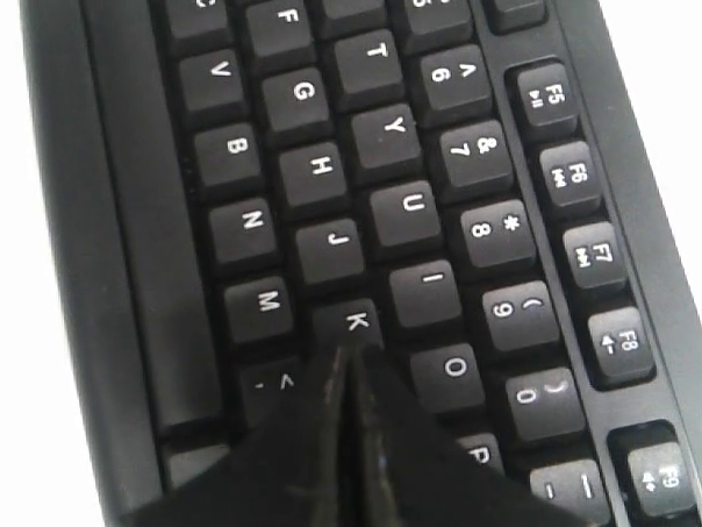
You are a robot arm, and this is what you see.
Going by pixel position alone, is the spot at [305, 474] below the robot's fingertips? Yes
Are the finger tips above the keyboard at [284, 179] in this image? No
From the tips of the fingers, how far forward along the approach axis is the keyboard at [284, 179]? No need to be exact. 0.03 m
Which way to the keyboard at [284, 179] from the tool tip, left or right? Left
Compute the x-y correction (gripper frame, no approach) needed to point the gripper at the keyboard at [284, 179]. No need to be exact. Left by 0.01 m, up by 0.04 m
